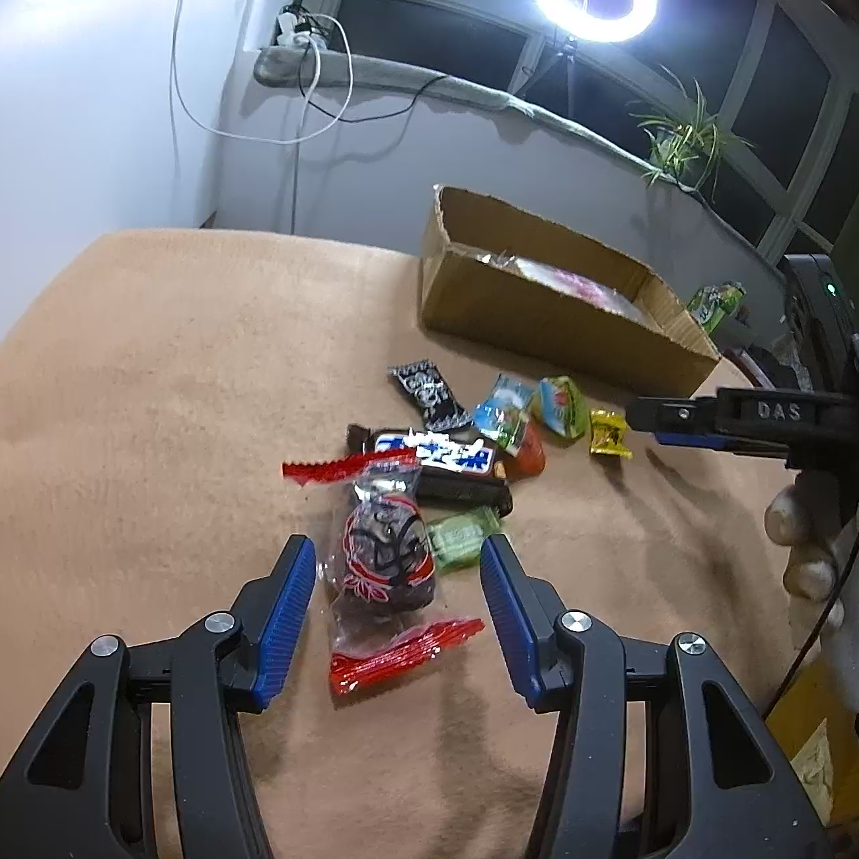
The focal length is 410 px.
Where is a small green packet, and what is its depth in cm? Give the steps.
Location: (455, 538)
Edge pixels: (458, 514), (474, 565)
Apparent span = sqrt((474 - 458)**2 + (565 - 514)**2) = 53 px
Physical span ~ 2.3 cm
Distance from the camera = focal length * physical span / apparent span = 410 * 2.3 / 53 = 17.8 cm
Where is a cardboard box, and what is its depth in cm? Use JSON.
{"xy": [473, 299], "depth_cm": 24.5}
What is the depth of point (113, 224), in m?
0.298
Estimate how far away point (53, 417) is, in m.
0.152
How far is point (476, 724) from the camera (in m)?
0.121
